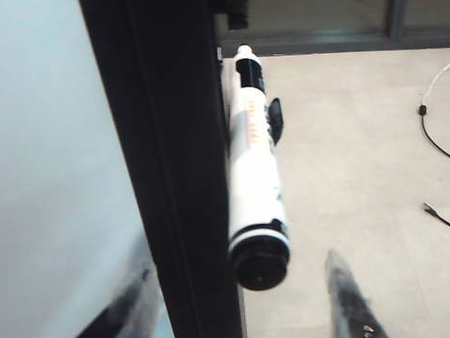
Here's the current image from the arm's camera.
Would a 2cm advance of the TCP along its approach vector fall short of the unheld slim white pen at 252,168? yes
